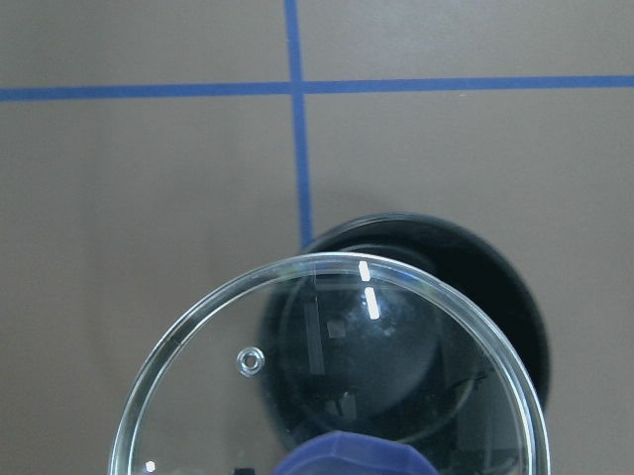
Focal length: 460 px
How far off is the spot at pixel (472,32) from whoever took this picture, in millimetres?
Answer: 393 mm
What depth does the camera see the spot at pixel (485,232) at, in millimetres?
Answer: 376 mm
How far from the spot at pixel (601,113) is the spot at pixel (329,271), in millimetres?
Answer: 306 mm
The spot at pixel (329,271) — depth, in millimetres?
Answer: 240 mm
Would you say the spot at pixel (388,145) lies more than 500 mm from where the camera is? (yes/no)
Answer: no
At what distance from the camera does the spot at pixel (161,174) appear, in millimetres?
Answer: 371 mm
